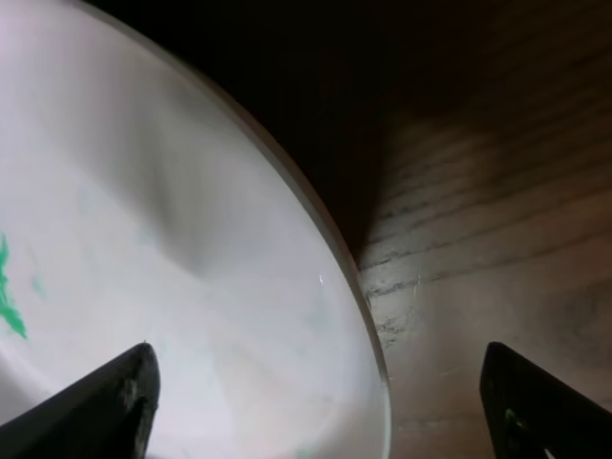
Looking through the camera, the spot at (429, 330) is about 15 cm away.
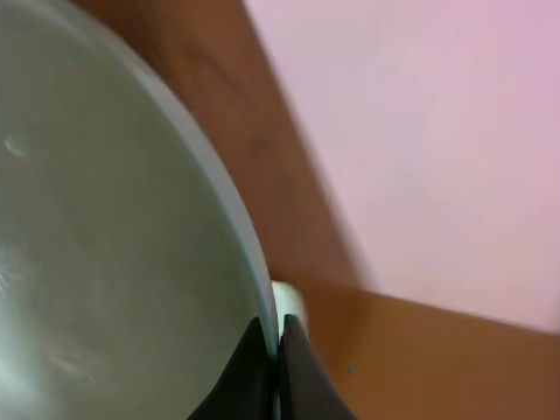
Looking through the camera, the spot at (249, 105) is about 45 cm away.
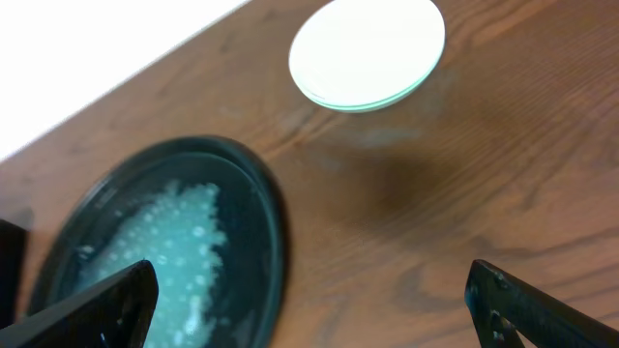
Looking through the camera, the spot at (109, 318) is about 8 cm away.
